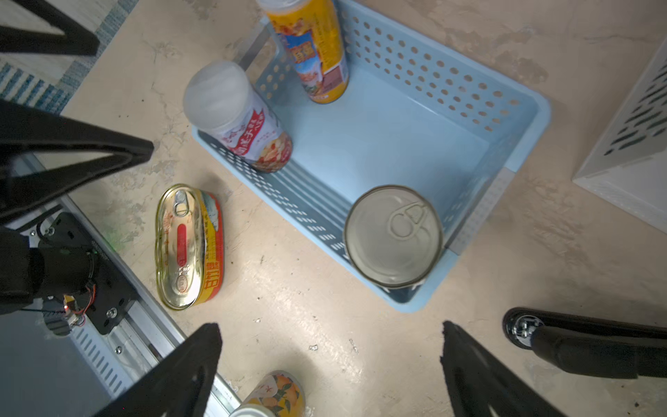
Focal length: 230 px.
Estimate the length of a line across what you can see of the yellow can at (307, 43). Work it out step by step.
True size ≈ 5.9 cm
Opposite edges: (288, 54), (339, 26)
Size in the image = √((339 − 288)² + (54 − 26)²) = 58 px
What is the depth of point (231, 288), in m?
0.32
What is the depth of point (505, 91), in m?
0.21
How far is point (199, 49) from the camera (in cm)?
39.3
